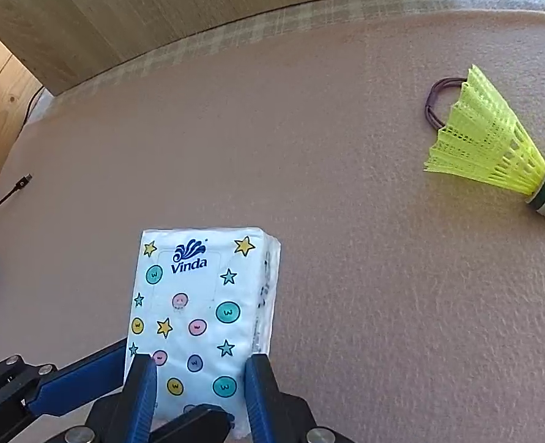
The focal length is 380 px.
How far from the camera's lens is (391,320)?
6.95 inches

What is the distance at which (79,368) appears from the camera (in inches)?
4.93

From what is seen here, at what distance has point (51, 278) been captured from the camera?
1.016ft

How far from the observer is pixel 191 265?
133 mm

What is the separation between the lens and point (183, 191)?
0.277 m

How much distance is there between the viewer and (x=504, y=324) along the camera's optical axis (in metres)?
0.151

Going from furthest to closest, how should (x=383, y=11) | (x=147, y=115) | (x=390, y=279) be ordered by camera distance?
(x=147, y=115), (x=383, y=11), (x=390, y=279)

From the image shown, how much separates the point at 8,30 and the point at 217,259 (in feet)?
1.732

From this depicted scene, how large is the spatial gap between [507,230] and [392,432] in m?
0.115

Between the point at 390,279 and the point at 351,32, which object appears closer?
the point at 390,279

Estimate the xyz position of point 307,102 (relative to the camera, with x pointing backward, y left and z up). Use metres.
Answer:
(-0.264, -0.027, 0.086)

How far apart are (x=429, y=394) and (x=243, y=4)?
365 millimetres

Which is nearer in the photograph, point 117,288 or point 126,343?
point 126,343

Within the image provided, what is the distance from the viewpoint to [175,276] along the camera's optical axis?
0.134 meters

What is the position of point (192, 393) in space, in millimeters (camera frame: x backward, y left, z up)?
(-117, 26, -58)

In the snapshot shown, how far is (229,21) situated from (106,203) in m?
0.230

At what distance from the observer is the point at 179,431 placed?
3.75 inches

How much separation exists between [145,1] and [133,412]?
413 millimetres

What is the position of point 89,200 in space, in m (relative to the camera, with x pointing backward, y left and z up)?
(-0.331, 0.173, 0.023)

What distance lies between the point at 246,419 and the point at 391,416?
0.082 meters

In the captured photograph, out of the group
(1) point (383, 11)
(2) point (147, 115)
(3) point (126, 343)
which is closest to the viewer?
(3) point (126, 343)

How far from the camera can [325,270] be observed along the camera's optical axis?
0.668 feet

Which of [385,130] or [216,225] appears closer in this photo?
[385,130]
